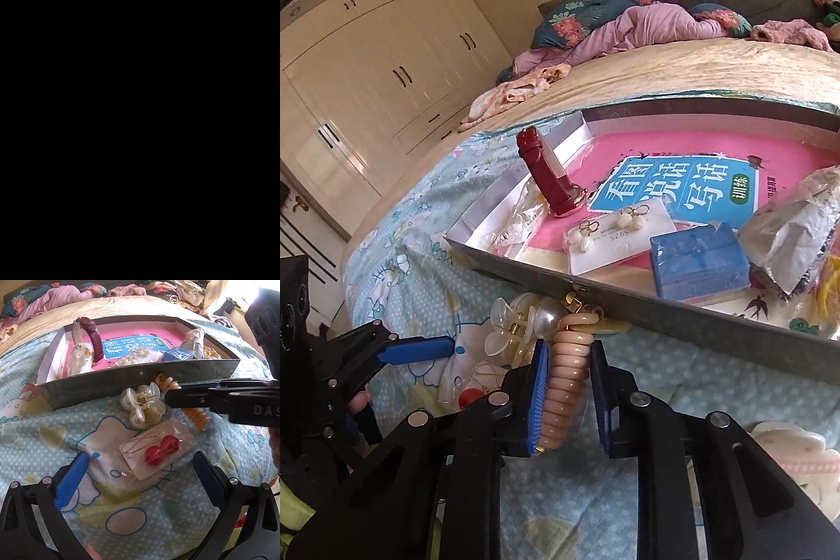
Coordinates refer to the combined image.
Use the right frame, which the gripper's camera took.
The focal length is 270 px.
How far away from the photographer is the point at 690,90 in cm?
28.8

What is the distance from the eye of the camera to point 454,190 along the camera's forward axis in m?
0.373

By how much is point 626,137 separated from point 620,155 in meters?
0.041

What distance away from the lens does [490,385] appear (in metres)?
0.145

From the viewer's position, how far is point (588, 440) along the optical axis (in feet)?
0.349

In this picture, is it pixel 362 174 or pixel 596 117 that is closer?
pixel 596 117

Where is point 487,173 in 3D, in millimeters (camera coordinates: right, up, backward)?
(-100, 145, -332)

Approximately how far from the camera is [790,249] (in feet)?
0.256

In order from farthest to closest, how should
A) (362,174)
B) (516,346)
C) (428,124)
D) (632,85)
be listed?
(428,124), (362,174), (632,85), (516,346)

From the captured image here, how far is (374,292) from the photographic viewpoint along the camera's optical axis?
32.9 centimetres

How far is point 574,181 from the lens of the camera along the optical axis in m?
0.234

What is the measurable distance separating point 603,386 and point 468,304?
13.7 cm

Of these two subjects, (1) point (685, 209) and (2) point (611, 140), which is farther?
(2) point (611, 140)

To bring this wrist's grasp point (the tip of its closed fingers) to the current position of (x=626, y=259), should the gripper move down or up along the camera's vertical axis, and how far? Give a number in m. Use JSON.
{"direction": "up", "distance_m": 0.049}

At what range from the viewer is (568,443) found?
109 millimetres

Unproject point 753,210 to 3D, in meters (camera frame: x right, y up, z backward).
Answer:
(0.119, 0.044, -0.127)

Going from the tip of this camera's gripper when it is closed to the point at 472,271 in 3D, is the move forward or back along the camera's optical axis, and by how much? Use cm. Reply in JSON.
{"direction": "forward", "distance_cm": 8.9}

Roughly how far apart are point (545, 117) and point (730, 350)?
0.492m

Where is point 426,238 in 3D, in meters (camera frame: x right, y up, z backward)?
(-0.172, 0.053, -0.305)

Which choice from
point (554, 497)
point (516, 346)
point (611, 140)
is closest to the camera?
point (554, 497)

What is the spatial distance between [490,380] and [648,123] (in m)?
0.280

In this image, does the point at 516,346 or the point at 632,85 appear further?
the point at 632,85

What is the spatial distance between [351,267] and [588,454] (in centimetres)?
66.9

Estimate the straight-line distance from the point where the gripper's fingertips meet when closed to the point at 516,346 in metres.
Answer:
0.028

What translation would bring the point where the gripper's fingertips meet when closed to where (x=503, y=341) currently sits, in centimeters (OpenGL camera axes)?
(-3.5, 0.5, -1.0)

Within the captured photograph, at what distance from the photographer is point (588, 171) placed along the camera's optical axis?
0.235 m

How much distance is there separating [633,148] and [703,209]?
0.121 metres
